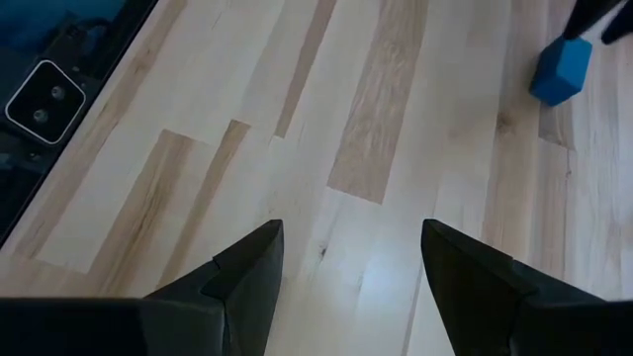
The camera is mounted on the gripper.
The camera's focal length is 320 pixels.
Would the hand remain short of the blue block at (564, 60) following a 20 in forward move along its axis? True or false? Answer: False
Where does the blue block at (564, 60) sit, left or right, with respect to the gripper? Answer: Right
Report the blue block at (564, 60)'s offset above or below the gripper's aim line in the gripper frame. Answer: Up 2.2 in
